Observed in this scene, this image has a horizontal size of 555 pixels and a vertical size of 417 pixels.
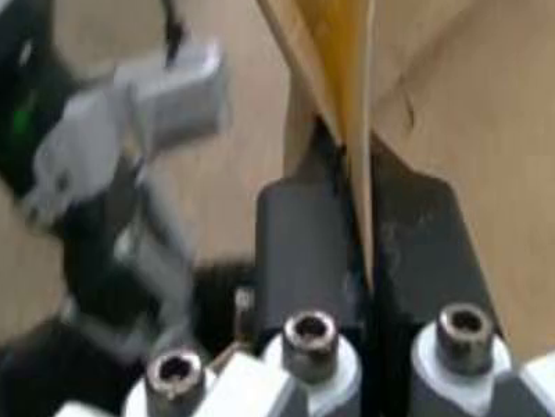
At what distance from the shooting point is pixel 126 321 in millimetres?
308

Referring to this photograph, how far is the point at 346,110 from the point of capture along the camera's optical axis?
0.417 ft

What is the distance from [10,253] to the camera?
0.674 m

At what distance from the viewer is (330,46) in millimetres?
132

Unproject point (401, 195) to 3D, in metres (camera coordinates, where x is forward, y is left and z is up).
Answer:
(0.121, -0.022, 0.002)

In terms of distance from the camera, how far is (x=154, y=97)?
294 mm

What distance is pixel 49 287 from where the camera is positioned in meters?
0.666

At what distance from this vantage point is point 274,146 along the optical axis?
909 mm

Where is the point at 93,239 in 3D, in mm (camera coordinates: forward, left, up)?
(290, 78, -10)

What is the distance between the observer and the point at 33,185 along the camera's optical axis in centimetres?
28.8

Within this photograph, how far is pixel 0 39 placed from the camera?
27.4 centimetres

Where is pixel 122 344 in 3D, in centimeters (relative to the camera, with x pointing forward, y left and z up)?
(31.4, 7.1, -4.6)
